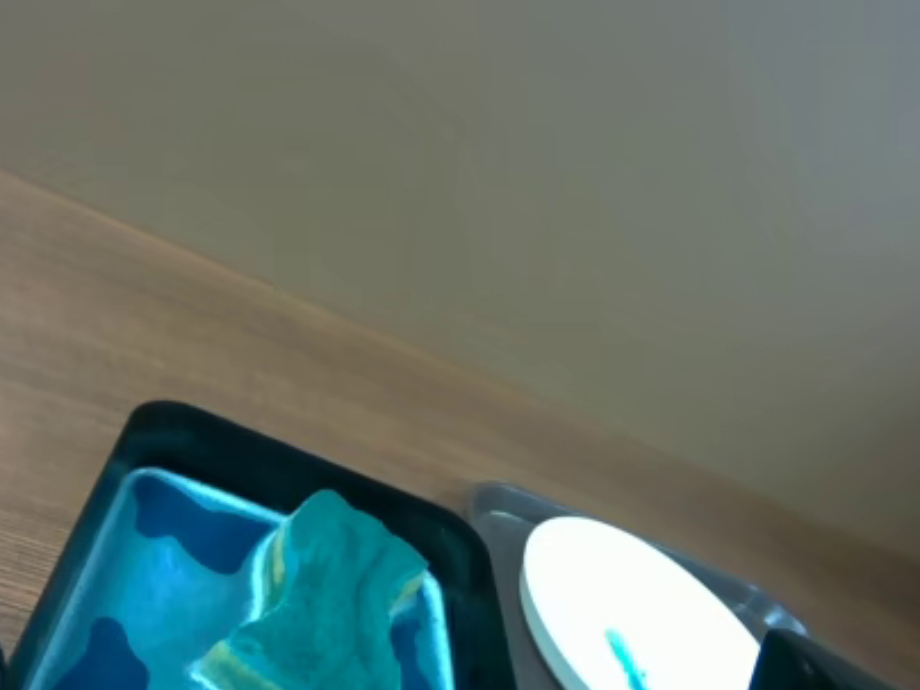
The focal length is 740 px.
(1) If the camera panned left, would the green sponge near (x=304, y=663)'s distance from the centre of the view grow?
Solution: no
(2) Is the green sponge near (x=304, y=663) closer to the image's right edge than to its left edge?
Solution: no
